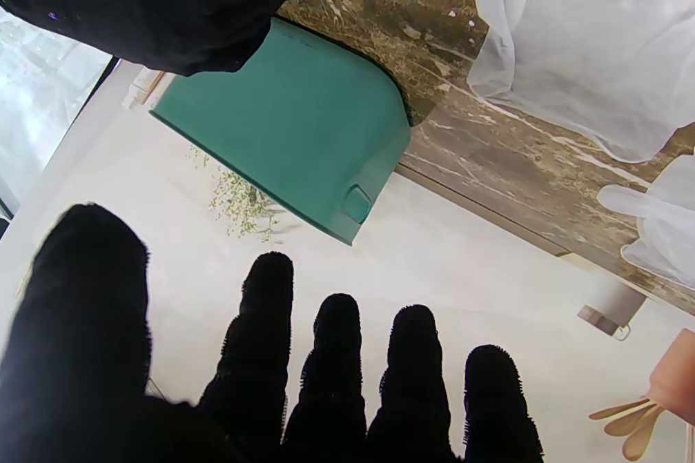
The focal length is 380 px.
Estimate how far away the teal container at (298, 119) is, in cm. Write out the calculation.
True span ≈ 14.2 cm
Edge pixels: (249, 181), (334, 43)
Span in pixels = sqrt((334 - 249)^2 + (181 - 43)^2) = 162 px
Depth = focal length * true span / span in pixels = 380 * 14.2 / 162 = 33.3 cm
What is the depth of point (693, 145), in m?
0.20
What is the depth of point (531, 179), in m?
0.36
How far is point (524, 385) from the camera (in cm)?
53.2
